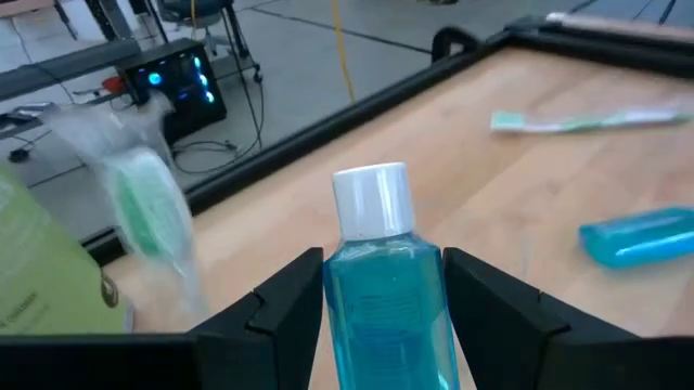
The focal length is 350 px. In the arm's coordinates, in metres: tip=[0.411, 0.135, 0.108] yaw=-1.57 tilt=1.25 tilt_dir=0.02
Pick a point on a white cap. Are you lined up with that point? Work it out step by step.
White cap: pixel (372, 200)
Spot straight below the gripper: (382, 259)
Gap right in the picture ≈ -0.002 m
Gap up in the picture ≈ 0.003 m
Picture right, in the arm's axes = (cos(yaw), sin(yaw)) = (cos(-1.57), sin(-1.57)) = (0.001, -1.000)
Picture up, in the arm's axes = (-sin(yaw), cos(yaw)) = (1.000, 0.001)
Move = gap right × picture right + gap up × picture up = -0.002 × (0.001, -1.000) + 0.003 × (1.000, 0.001) = (0.003, 0.002) m
Target = tip + move = (0.411, 0.135) + (0.003, 0.002) = (0.414, 0.137) m
Length of the move = √(0.003² + 0.002²) = 0.004 m
Lined up (within 0.02 m)? 0.004 < 0.02, so yes
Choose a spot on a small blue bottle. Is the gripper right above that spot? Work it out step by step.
Small blue bottle: pixel (382, 287)
Spot straight below the gripper: (382, 259)
Gap right in the picture ≈ -0.001 m
Gap up in the picture ≈ -0.016 m
Picture right, in the arm's axes = (cos(yaw), sin(yaw)) = (cos(-1.57), sin(-1.57)) = (0.001, -1.000)
Picture up, in the arm's axes = (-sin(yaw), cos(yaw)) = (1.000, 0.001)
Move = gap right × picture right + gap up × picture up = -0.001 × (0.001, -1.000) + (-0.016) × (1.000, 0.001) = (-0.016, 0.001) m
Target = tip + move = (0.411, 0.135) + (-0.016, 0.001) = (0.395, 0.136) m
Length of the move = √((-0.016)² + 0.001²) = 0.016 m
Lined up (within 0.02 m)? 0.016 < 0.02, so yes
